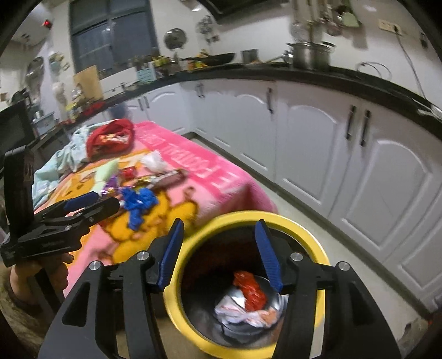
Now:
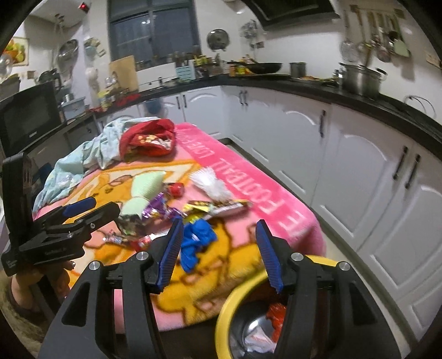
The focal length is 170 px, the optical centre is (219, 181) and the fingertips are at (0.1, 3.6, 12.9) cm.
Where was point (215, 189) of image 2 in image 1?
[155, 163]
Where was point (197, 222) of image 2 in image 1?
[141, 190]
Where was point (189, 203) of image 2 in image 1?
[137, 178]
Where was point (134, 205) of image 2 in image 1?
[96, 188]
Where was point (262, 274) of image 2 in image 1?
[202, 231]
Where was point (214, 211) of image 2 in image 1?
[154, 180]
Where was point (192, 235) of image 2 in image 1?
[137, 201]
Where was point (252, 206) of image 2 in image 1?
[188, 173]
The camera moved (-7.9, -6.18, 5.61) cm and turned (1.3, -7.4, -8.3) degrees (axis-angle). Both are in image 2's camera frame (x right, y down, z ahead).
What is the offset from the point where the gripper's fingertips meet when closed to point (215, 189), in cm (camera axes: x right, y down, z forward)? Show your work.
Same point in image 1: (155, 163)
Lens distortion: too large to triangulate
Estimated depth ≈ 29.2 cm
Right of the camera ≈ -0.6 cm
Down from the camera ≈ 1.5 cm
From the fingertips = (right, down, depth) − fingertips = (-0.6, 1.5, 29.2) − (0.1, 3.6, 12.9) = (-0.7, -2.1, 16.3) cm
Between the fingers? no
